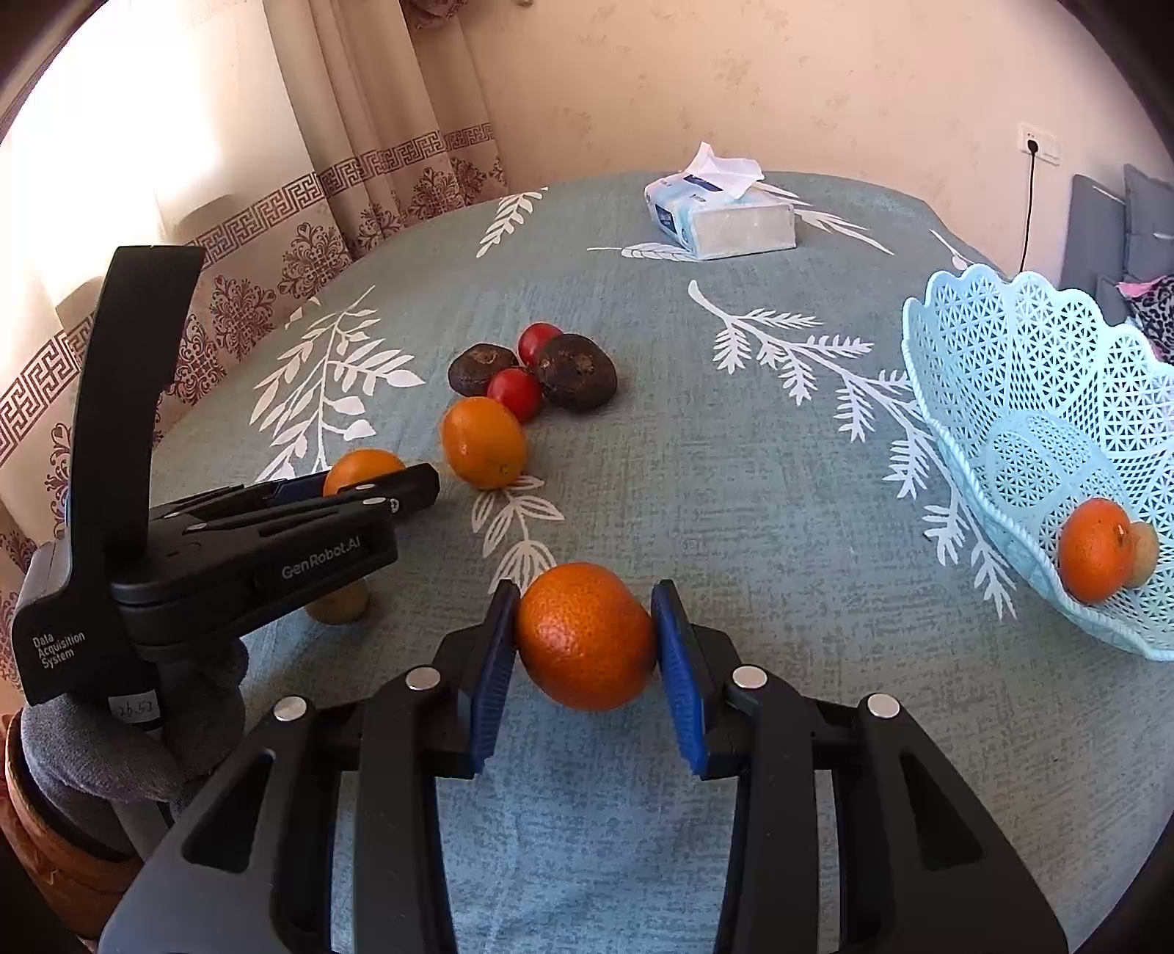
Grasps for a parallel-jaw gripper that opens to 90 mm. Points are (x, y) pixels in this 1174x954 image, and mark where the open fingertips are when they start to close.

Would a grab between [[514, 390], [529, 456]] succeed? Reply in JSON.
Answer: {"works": false, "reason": "finger_hits_object"}

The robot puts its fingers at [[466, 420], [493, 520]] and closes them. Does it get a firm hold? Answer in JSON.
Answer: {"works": true}

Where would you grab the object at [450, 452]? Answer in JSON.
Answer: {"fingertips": [[433, 485], [547, 432]]}

